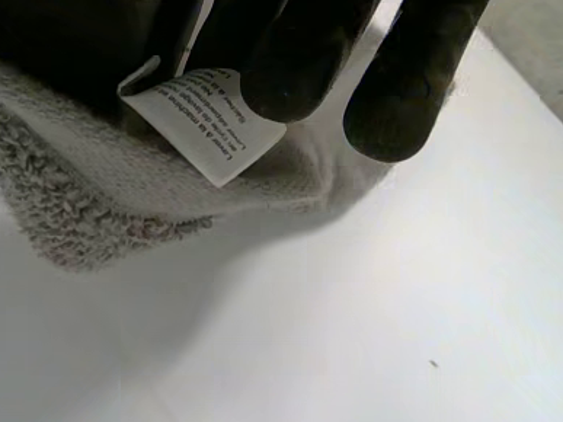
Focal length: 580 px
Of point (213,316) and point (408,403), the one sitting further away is point (408,403).
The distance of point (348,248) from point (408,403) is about 7.6 centimeters.
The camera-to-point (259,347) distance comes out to 23.6 centimeters.
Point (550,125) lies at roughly 59.1 centimeters from the camera.
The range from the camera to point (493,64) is 58.6 centimeters.
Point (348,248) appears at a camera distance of 30.0 centimeters.
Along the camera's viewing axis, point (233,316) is 23.5 centimeters out.
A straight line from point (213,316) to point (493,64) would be 46.7 centimeters long.
